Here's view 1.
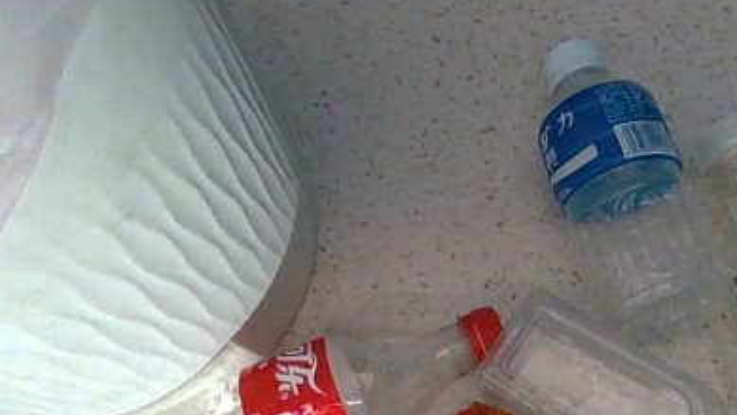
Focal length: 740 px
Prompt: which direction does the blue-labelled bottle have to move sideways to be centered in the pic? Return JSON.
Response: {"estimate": "left"}

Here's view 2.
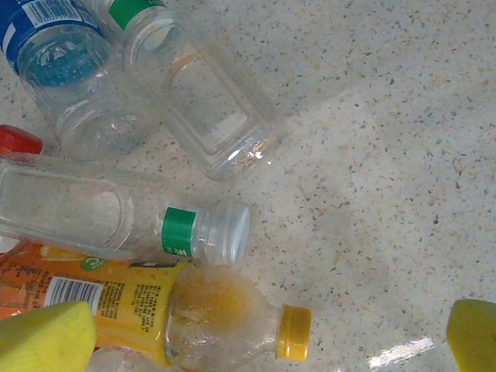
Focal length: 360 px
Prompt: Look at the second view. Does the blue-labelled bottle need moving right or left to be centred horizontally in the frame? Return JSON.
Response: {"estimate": "right"}

